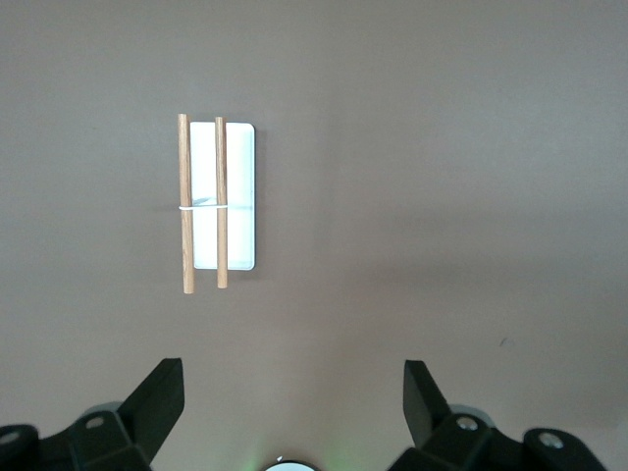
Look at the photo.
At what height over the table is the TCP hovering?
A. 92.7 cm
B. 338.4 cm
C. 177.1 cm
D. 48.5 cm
D
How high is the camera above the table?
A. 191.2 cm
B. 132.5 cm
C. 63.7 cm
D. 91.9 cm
C
